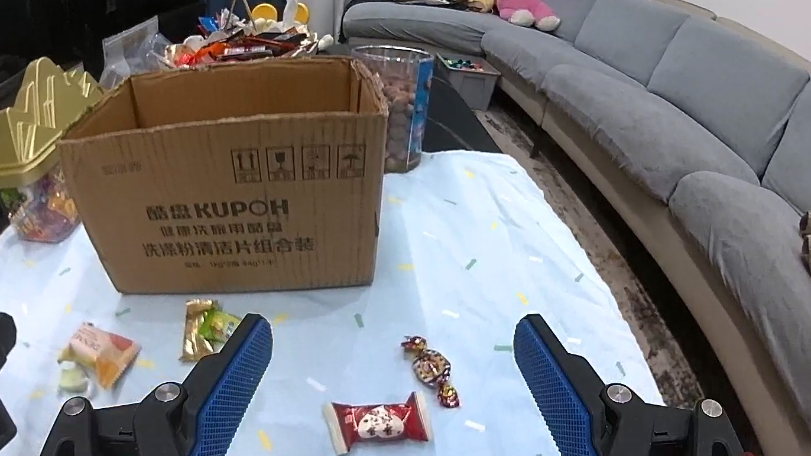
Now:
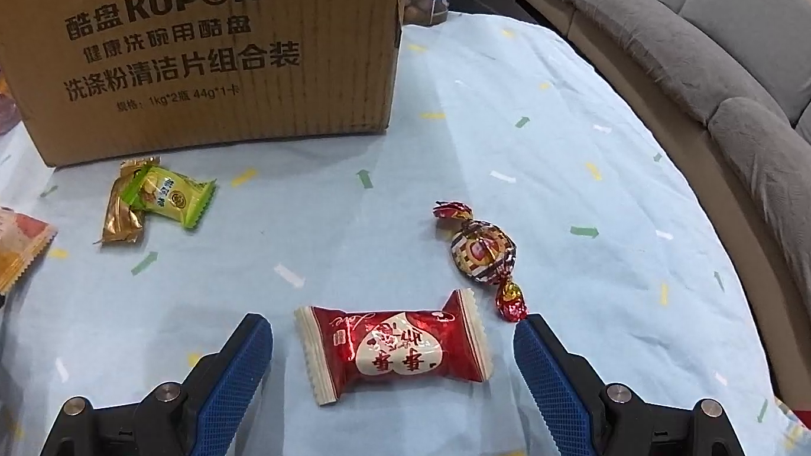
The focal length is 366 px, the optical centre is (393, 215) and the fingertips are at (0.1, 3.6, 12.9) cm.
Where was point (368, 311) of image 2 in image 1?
[363, 404]
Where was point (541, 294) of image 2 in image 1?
[471, 390]
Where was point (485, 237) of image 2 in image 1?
[430, 361]
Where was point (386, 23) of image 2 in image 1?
[369, 226]
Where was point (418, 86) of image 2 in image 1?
[395, 238]
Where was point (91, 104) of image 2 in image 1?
[163, 260]
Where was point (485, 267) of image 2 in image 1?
[431, 378]
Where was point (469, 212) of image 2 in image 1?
[424, 343]
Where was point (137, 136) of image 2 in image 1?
[198, 283]
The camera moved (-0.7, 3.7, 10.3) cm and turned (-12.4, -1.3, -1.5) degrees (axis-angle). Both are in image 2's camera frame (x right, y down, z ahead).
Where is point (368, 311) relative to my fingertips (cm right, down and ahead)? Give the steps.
In image 1: (363, 404)
Lens distortion: too large to triangulate
Depth by eye ≈ 13.5 cm
Right of the camera = (x − centre x) × depth / focal length = (368 − 393) × 13.5 / 366 = -0.9 cm
Down from the camera = (y − centre y) × depth / focal length = (311 − 215) × 13.5 / 366 = 3.5 cm
Offset = (right, down, depth) − fingertips = (-0.9, 3.5, 13.5) − (0.1, 3.6, 12.9) = (-1.0, -0.1, 0.6) cm
Is that point where the fingertips would close? maybe
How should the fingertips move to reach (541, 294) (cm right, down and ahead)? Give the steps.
In image 1: (471, 390)
Lens distortion: noticeable, but triangulation still works here
Without the rotation = (471, 390) rotated by (12.4, 1.3, 1.5) degrees = (470, 303)
Shift in x = 470 − 541 = -71 px
Pixels from centre = 470 − 393 = 77 px
Depth = (focal length × move right − pixels from centre × move ahead) / shift = (366 × (-0.7) − 77 × 10.3) / (-71) = (-256.2 − 793.1) / (-71) = -1049.3 / (-71) = 14.8 cm
Right of the camera ≈ 6.5 cm
Down from the camera ≈ 3.4 cm
Offset = (right, down, depth) − fingertips = (6.5, 3.4, 14.8) − (0.1, 3.6, 12.9) = (6.4, -0.2, 1.9) cm
Is that point where the fingertips would close? no
